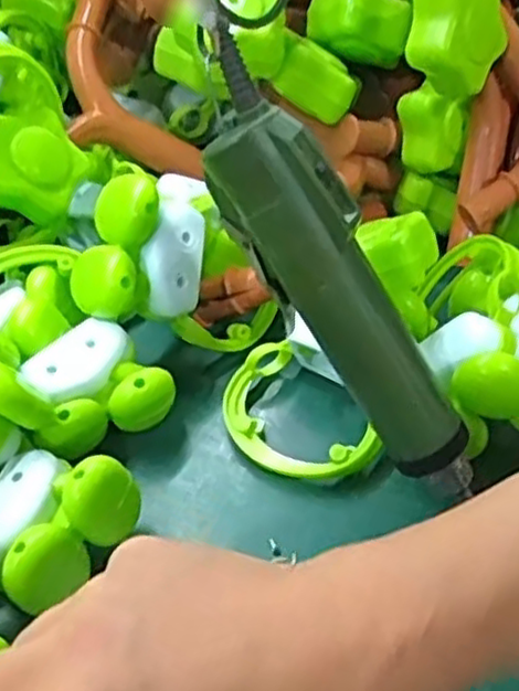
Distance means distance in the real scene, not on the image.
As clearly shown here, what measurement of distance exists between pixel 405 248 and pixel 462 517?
0.205 meters

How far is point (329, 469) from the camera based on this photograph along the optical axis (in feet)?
1.469

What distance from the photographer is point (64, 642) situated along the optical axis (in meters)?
0.217

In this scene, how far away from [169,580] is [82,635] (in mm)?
28

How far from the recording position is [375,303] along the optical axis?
36.6cm

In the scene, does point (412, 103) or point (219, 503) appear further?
point (412, 103)

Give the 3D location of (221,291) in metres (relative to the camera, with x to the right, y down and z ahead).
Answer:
(-0.024, -0.033, 0.517)

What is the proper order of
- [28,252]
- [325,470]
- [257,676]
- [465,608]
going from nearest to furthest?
[257,676]
[465,608]
[325,470]
[28,252]

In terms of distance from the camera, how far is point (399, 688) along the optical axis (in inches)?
8.27

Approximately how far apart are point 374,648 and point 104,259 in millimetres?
301

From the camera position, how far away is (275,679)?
8.03 inches

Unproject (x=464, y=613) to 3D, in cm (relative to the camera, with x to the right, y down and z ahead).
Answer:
(6.2, 8.1, 22.6)

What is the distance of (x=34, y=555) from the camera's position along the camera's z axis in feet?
1.251

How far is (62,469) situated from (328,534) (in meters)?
0.148

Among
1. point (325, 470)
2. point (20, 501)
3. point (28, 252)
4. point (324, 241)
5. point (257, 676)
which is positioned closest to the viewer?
point (257, 676)

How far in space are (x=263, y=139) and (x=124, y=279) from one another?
14.4cm

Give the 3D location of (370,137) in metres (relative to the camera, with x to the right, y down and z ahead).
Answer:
(0.077, -0.141, 0.544)

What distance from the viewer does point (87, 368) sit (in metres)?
0.456

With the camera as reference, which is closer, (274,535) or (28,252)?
(274,535)

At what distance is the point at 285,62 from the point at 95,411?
0.247m

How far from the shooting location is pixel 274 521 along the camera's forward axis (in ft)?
1.448

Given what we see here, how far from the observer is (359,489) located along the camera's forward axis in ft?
1.479

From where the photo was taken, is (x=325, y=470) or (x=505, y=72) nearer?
(x=325, y=470)
